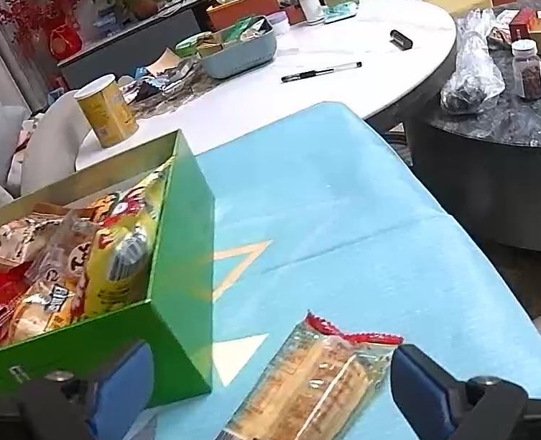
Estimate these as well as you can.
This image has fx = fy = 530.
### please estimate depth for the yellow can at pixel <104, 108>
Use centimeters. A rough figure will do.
93

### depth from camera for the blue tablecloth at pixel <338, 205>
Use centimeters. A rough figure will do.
37

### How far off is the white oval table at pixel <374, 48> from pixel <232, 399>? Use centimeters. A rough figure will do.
76

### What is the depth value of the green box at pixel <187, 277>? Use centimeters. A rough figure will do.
30

